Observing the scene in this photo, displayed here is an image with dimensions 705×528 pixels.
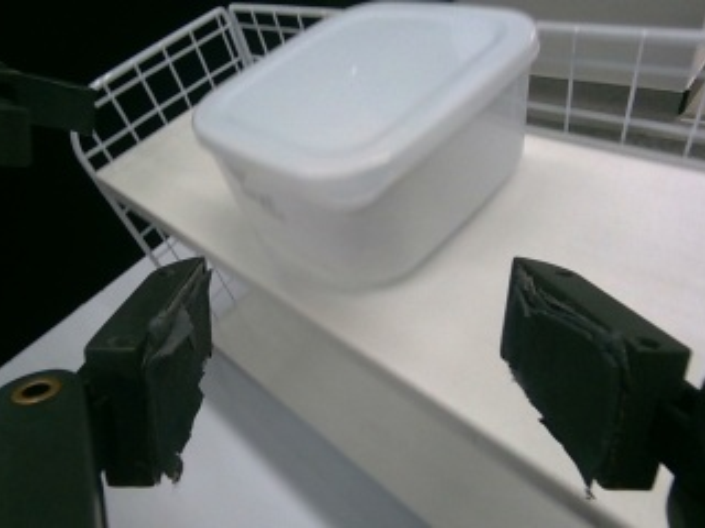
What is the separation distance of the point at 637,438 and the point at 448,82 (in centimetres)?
14.3

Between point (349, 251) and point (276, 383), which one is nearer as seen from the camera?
point (349, 251)

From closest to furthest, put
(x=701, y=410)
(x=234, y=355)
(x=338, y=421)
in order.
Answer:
(x=701, y=410) → (x=338, y=421) → (x=234, y=355)

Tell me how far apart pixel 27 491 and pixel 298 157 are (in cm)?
13.5

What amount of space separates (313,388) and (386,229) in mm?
237

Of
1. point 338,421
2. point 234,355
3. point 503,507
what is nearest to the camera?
point 503,507

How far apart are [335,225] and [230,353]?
0.29 m

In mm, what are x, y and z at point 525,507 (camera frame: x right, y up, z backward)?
(105, -149, -300)

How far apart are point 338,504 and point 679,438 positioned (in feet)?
1.02

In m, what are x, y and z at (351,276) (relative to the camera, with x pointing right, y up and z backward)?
(-0.001, -0.005, -0.198)

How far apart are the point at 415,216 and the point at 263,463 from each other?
0.27 m

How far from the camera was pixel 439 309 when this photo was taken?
0.19 meters

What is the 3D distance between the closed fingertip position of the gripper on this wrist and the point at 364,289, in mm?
88

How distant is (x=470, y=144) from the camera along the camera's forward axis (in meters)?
0.20

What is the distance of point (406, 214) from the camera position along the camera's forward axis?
18.6 centimetres

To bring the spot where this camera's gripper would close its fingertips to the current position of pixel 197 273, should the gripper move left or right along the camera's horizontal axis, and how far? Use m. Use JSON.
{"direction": "left", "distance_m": 0.031}

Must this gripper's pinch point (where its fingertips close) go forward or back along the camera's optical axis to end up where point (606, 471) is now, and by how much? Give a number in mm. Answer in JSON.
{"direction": "back", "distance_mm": 38}

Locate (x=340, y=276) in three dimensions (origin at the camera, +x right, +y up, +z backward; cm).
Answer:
(-0.5, -0.5, -20.1)

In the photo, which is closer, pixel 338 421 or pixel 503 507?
pixel 503 507

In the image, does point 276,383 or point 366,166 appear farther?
point 276,383

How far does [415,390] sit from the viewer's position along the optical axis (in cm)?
16.7

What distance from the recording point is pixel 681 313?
179 mm

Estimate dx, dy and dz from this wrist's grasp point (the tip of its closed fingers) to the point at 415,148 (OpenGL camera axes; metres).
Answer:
(0.021, 0.046, -0.051)

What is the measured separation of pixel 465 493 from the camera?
311mm

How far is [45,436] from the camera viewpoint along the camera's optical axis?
0.06m

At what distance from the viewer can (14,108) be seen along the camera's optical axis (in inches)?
6.91

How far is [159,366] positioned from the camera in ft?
0.23
